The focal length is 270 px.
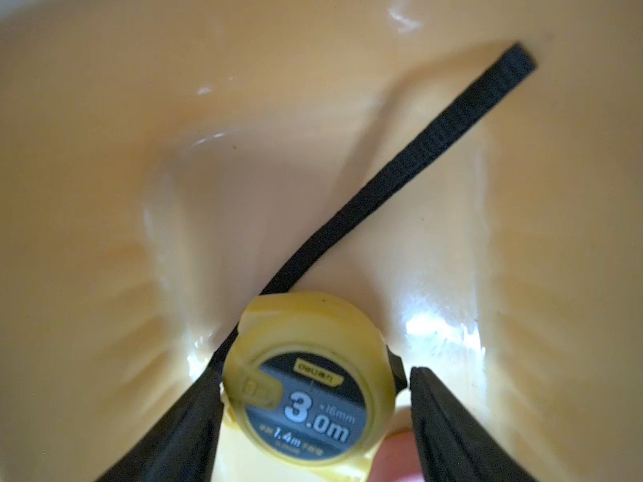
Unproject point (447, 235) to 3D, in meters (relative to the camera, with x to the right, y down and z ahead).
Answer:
(0.048, -0.002, 0.106)

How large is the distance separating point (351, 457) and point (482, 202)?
96 mm

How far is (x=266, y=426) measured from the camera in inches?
3.65

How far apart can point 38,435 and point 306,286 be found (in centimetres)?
9.0

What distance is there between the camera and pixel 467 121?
0.10 meters

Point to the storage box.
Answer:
(47, 167)

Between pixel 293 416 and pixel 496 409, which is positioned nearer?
pixel 293 416

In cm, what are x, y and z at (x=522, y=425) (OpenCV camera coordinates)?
(7.9, 6.8, 11.1)

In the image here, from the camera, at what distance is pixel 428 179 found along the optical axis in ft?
0.34

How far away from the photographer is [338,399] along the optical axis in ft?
0.29

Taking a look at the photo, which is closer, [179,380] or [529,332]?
[529,332]

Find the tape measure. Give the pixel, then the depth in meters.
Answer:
(311,388), 0.089 meters

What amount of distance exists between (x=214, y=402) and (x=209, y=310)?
0.04m

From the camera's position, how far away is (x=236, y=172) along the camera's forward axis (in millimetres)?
107

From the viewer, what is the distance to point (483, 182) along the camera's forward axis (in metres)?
0.10

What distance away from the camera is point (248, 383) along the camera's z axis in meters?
0.09

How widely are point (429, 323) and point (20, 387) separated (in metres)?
0.13

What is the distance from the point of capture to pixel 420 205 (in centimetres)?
10.4
